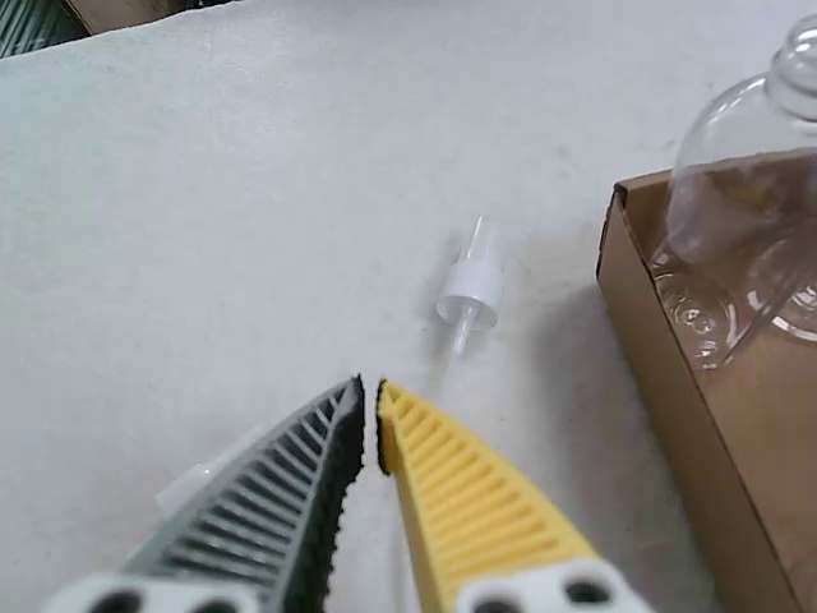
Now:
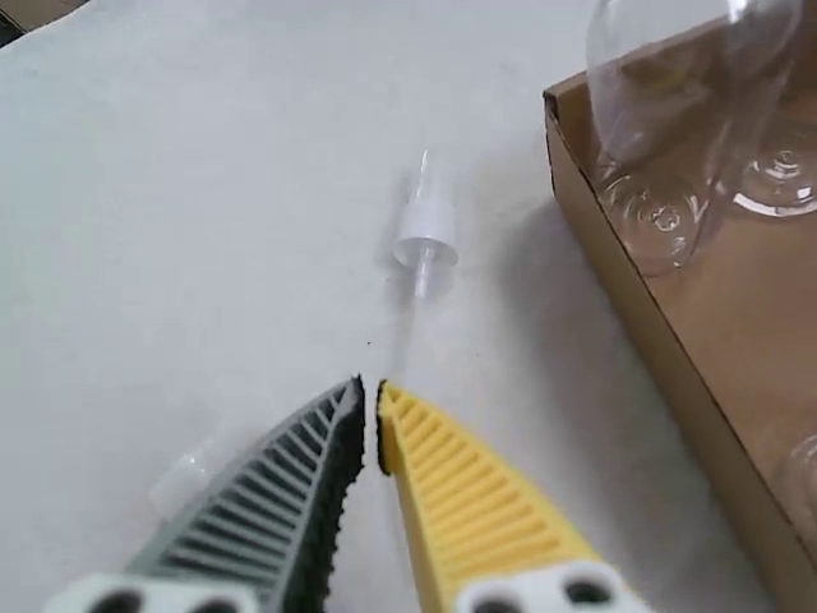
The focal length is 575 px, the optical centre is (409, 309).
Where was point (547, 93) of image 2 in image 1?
[618, 185]
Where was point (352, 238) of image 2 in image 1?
[397, 284]
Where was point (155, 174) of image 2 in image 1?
[214, 189]
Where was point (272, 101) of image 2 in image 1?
[339, 144]
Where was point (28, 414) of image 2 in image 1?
[45, 396]
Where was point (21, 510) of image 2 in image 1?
[19, 491]
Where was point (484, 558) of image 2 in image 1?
on the gripper
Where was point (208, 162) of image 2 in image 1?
[268, 188]
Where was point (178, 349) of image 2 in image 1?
[208, 359]
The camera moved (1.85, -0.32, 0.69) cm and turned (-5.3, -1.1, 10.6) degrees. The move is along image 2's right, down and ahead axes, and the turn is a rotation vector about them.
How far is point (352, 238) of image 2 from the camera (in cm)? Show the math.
Match in image 1: (397, 284)
Lens distortion: small
With the camera's turn undone = (397, 284) rotated by (5.3, 1.1, -10.6) degrees = (399, 232)
Disparity in x = 399 - 352 = 47 px
Pixels from centre = 399 - 409 = -10 px
Depth = (focal length × move right - pixels from centre × move ahead) / disparity = (575 × 1.85 - (-10) × 0.69) / 47 = (1063.75 - (-6.9)) / 47 = 1070.65 / 47 = 22.8 cm
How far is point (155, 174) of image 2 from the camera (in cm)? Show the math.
Match in image 1: (214, 189)
Lens distortion: small
With the camera's turn undone = (214, 189) rotated by (5.3, 1.1, -10.6) degrees = (198, 171)
Disparity in x = 198 - 155 = 43 px
Pixels from centre = 198 - 409 = -211 px
Depth = (focal length × move right - pixels from centre × move ahead) / disparity = (575 × 1.85 - (-211) × 0.69) / 43 = (1063.75 - (-145.59)) / 43 = 1209.34 / 43 = 28.1 cm
